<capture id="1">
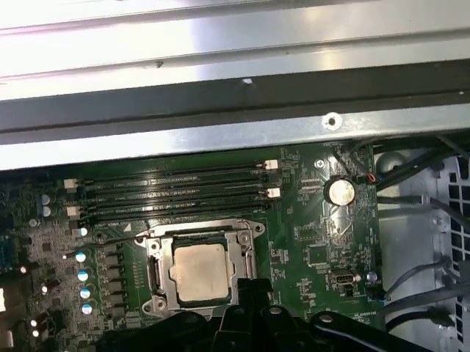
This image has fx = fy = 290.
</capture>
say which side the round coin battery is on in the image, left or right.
right
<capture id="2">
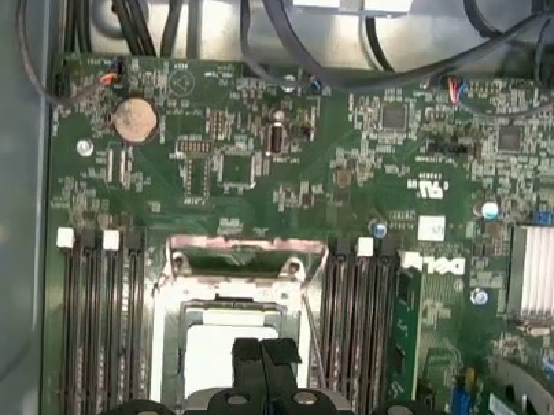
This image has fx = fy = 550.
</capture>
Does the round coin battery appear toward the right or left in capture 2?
left
